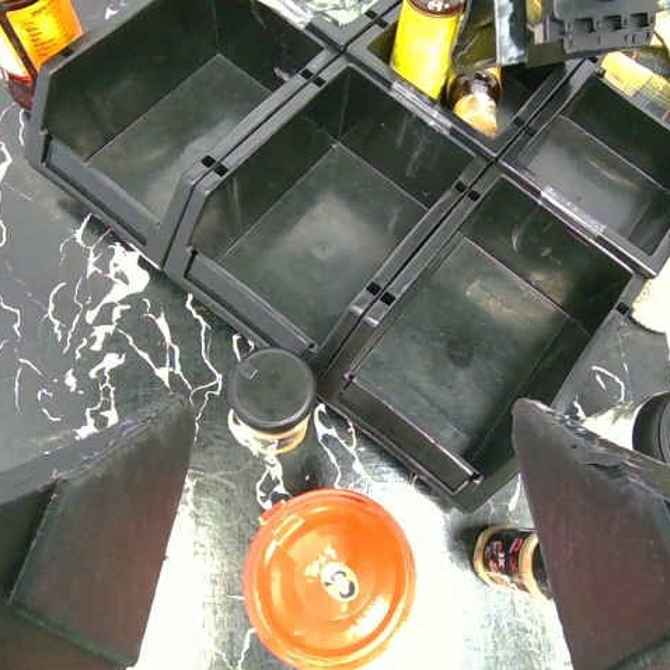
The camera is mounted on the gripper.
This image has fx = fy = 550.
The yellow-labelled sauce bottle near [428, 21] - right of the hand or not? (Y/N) Y
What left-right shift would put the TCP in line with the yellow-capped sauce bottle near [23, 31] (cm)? Left 20.2 cm
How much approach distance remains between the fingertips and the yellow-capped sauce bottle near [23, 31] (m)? 0.265 m
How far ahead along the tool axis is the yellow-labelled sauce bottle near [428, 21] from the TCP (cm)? 28.1 cm
